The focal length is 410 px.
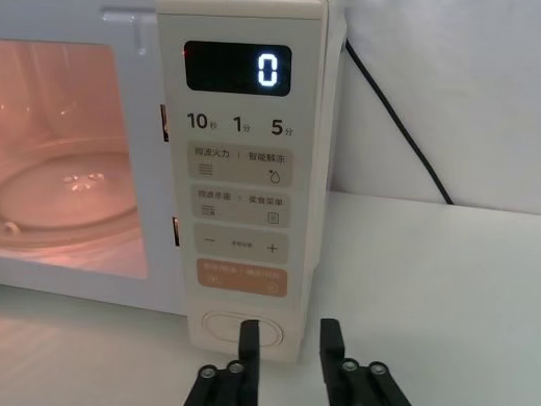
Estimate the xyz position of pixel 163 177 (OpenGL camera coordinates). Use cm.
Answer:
(-6.2, 1.5, -23.8)

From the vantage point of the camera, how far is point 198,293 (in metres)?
0.277

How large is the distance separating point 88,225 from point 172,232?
0.500 feet

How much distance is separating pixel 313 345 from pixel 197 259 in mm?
134

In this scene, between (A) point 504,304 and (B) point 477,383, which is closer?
(B) point 477,383

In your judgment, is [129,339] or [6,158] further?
[6,158]

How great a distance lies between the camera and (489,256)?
43.8 cm

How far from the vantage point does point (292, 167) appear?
0.714ft

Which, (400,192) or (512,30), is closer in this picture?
(512,30)

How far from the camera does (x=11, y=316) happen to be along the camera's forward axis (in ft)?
1.137

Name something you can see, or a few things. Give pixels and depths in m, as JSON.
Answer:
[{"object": "button", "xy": [224, 329], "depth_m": 0.290}]

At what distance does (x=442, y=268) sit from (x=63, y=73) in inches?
20.34

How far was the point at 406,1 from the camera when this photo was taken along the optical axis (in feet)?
1.390

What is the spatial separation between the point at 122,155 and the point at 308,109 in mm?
358

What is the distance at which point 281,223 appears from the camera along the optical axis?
23.7 cm

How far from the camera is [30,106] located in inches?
20.91

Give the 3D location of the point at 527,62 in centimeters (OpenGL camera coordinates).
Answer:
(27.0, 14.7, -42.5)

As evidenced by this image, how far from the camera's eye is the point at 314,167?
21.9 centimetres
